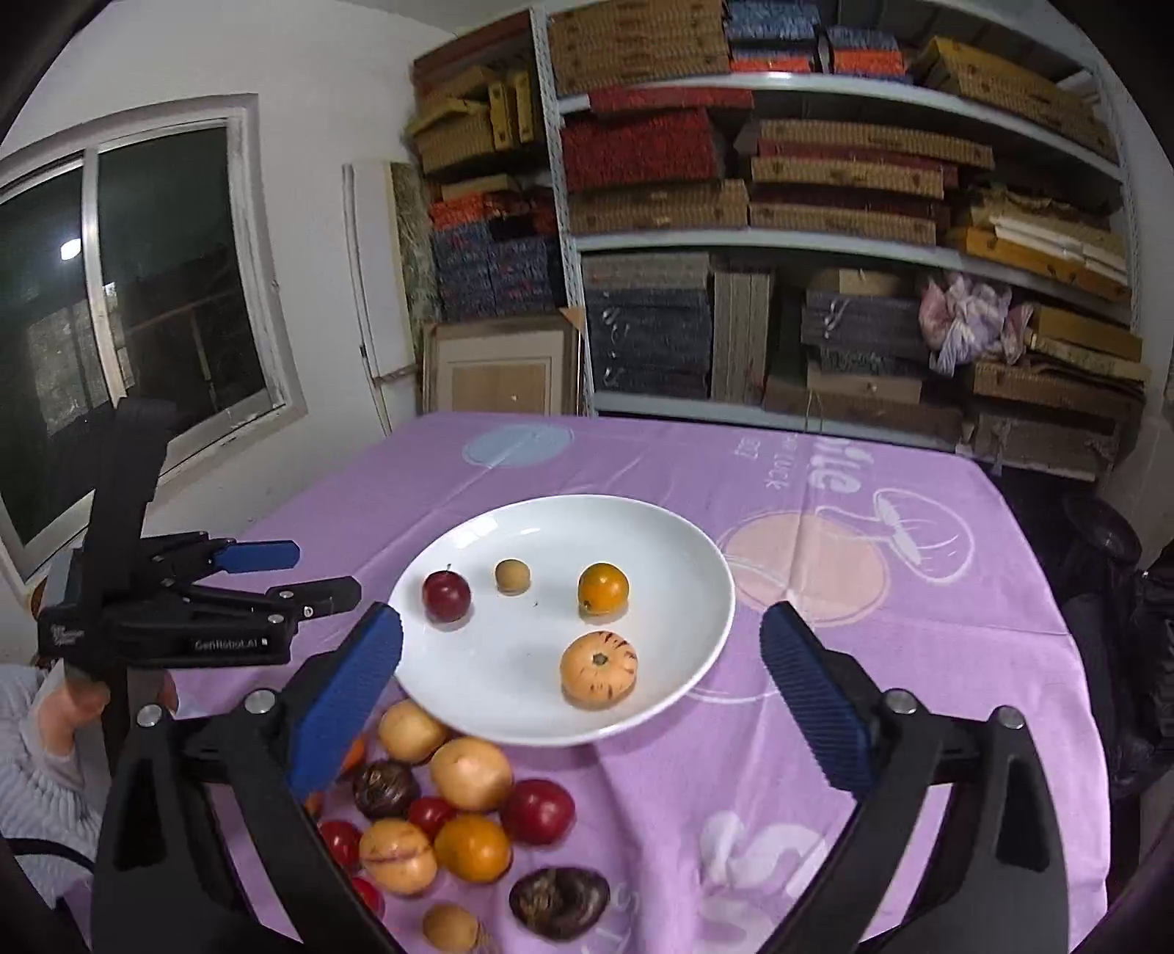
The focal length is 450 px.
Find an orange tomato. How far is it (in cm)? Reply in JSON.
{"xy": [601, 584], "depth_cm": 31.6}
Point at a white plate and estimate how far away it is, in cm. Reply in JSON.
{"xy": [486, 677], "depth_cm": 28.5}
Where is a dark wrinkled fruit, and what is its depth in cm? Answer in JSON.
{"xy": [385, 787], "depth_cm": 19.4}
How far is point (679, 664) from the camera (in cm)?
26.4
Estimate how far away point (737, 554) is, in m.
0.381
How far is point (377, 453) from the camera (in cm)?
69.3
